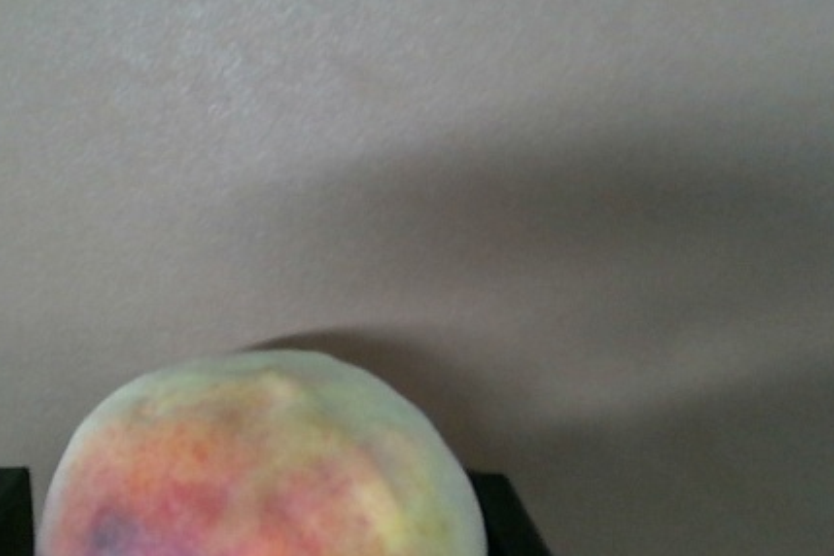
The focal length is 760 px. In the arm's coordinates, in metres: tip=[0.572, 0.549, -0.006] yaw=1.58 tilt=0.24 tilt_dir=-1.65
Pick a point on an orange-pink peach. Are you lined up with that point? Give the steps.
Orange-pink peach: pixel (263, 516)
Where the gripper would land: (256, 490)
Gap right in the picture ~ 0.017 m
Gap up in the picture ~ 0.022 m (measured in the arm's xy plane; from this camera angle, the point appears below the landing spot)
Picture right, in the arm's axes = (cos(yaw), sin(yaw)) = (cos(1.58), sin(1.58)) = (-0.009, 1.000)
Picture up, in the arm's axes = (-sin(yaw), cos(yaw)) = (-1.000, -0.009)
Move = gap right * picture right + gap up * picture up = 0.017 * (-0.009, 1.000) + 0.022 * (-1.000, -0.009) = (-0.022, 0.017) m
New position = tip + move = (0.572, 0.549) + (-0.022, 0.017) = (0.550, 0.566) m
Length of the move = sqrt((-0.022)**2 + 0.017**2) = 0.028 m
Lined up (within 0.02 m)? 0.028 >= 0.02, so no
